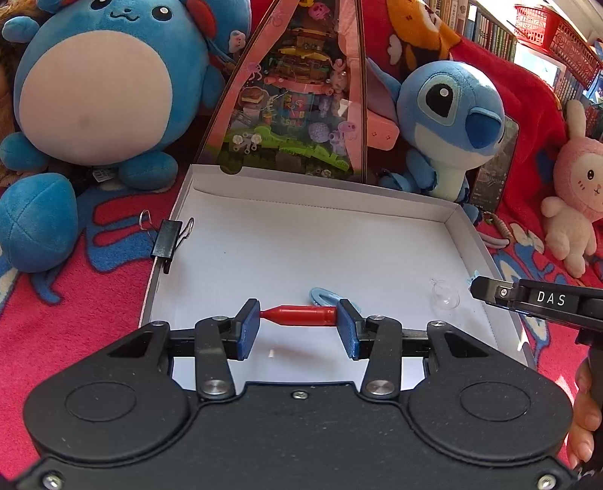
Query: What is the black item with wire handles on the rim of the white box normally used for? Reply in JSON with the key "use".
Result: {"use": "holding sheets of paper together"}
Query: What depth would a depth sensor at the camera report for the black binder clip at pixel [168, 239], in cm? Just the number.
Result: 17.1
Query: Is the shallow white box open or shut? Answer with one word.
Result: Open
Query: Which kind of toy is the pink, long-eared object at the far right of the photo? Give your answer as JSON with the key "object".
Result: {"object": "plush bunny"}
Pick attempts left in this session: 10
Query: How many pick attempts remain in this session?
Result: 10 pick attempts
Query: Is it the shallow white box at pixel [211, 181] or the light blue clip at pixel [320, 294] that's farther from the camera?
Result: shallow white box
